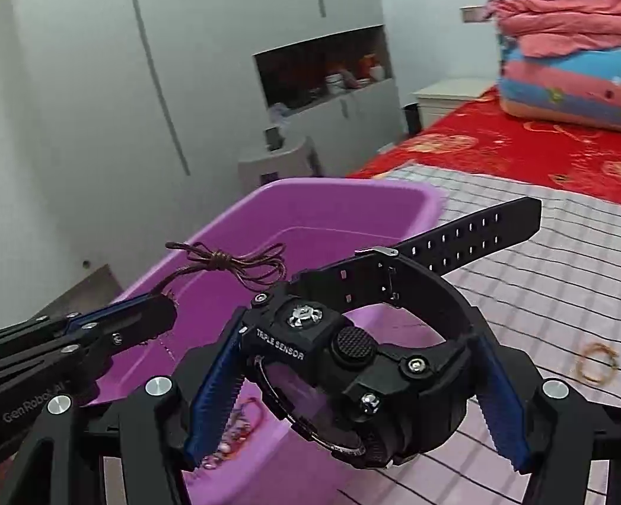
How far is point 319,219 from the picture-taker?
472 mm

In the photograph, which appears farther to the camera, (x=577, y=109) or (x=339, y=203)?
(x=577, y=109)

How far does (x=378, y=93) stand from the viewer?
2.195 metres

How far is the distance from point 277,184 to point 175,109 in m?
1.251

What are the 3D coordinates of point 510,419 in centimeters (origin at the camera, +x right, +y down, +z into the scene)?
(4.4, 3.9, 6.8)

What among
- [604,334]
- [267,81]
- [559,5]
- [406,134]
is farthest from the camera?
[406,134]

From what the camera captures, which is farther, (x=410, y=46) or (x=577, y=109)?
(x=410, y=46)

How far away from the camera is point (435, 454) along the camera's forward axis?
0.999ft

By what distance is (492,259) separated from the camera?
20.01 inches

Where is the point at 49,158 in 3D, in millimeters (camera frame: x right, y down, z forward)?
(-1444, -468, 1563)

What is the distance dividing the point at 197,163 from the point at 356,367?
5.477 feet

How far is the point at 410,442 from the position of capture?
8.7 cm

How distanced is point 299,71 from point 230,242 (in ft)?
6.602

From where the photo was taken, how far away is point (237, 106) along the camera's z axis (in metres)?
1.634

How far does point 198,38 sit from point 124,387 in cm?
155.3

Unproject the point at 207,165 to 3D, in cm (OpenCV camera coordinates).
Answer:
(-49.4, -39.9, 164.2)

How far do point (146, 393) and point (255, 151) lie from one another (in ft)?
4.981

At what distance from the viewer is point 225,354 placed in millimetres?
98

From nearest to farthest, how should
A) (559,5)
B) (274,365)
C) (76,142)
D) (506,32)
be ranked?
(274,365), (559,5), (506,32), (76,142)

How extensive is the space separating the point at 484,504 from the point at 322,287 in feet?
0.955

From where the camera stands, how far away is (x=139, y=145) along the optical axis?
1.411 m

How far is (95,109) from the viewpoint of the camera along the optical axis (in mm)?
1230

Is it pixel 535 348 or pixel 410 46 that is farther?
pixel 410 46
